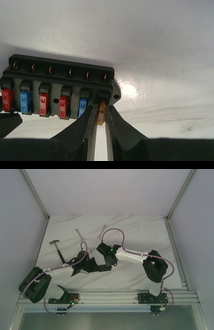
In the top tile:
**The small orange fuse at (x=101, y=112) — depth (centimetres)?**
That's 14.6 cm.

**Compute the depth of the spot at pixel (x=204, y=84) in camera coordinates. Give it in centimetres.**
Maybe 17.5 cm.

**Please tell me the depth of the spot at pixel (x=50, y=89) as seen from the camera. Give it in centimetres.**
Maybe 14.4 cm.

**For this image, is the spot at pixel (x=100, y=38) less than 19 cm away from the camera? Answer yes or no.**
Yes.

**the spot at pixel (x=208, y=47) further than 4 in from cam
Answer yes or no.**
Yes.

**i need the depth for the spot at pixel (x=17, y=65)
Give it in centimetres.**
Approximately 15.1 cm.

